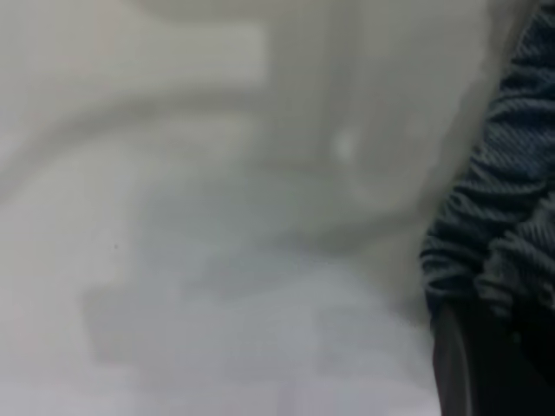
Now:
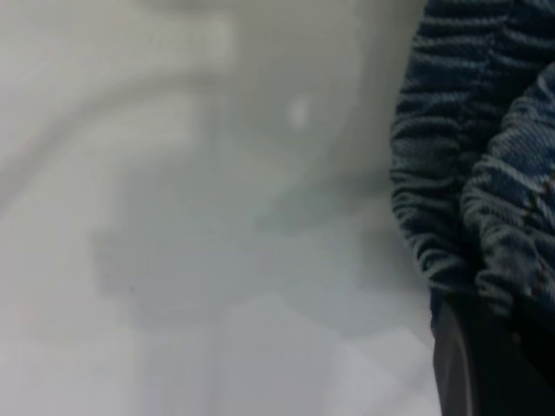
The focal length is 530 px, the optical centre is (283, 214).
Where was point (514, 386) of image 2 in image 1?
on the gripper
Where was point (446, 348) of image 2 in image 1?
on the gripper
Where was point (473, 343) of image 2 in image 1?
on the gripper
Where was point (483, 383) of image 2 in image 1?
on the gripper
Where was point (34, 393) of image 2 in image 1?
out of view
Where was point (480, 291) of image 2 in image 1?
on the gripper
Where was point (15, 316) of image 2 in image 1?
out of view
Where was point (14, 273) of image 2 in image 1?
out of view
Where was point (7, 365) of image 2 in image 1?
out of view
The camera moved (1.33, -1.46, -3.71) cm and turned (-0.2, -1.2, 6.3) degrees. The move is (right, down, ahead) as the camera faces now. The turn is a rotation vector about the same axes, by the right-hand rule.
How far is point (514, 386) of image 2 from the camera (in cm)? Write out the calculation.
Match in image 1: it moves with the camera, so can't triangulate
Estimated depth: about 8.6 cm
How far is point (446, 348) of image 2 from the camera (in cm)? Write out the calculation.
Match in image 1: it moves with the camera, so can't triangulate
Estimated depth: about 10.9 cm
